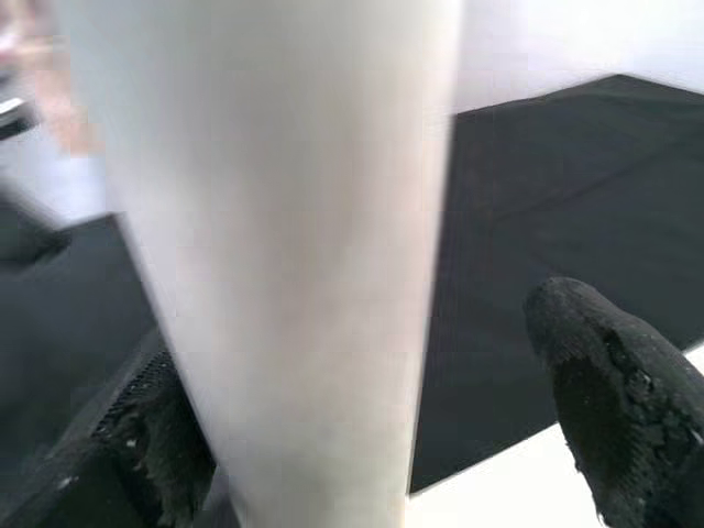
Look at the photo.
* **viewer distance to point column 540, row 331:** 87 mm
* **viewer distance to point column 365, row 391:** 61 mm
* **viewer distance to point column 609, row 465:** 67 mm
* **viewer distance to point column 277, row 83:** 45 mm
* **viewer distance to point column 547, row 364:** 84 mm
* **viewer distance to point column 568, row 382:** 77 mm
